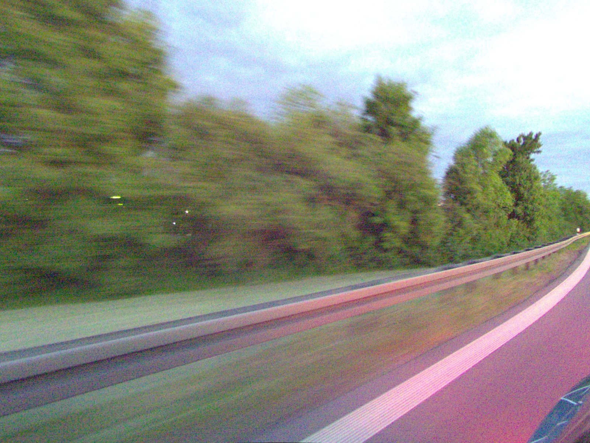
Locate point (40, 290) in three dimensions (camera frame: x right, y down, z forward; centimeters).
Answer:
(-836, 217, 1166)

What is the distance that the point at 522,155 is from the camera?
2939 cm

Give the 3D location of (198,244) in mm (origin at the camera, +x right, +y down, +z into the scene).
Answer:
(-3674, 859, 13744)

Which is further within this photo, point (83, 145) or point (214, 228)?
point (83, 145)

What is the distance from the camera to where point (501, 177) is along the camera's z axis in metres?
26.3

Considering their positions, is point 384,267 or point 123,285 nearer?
point 123,285

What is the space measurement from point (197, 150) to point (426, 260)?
12021 mm

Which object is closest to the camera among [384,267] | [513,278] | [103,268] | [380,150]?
[513,278]

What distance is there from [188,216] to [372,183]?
717cm

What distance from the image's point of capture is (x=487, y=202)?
21.5 metres

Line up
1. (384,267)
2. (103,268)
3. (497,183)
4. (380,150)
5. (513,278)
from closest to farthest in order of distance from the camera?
1. (513,278)
2. (103,268)
3. (380,150)
4. (384,267)
5. (497,183)

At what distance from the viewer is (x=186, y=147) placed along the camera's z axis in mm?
12471

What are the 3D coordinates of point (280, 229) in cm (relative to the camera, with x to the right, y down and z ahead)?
(-57, 27, 1367)

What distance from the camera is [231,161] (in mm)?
13271

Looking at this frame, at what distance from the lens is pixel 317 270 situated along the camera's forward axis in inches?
611

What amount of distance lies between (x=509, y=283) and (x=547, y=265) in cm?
560

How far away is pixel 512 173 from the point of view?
28998 mm

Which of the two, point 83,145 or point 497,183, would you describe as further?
point 497,183

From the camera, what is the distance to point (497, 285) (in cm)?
853

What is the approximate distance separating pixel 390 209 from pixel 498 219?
49.0 feet

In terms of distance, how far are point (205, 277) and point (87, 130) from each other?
5.71 meters

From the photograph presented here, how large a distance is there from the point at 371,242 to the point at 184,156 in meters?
8.90

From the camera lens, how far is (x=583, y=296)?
25.1ft
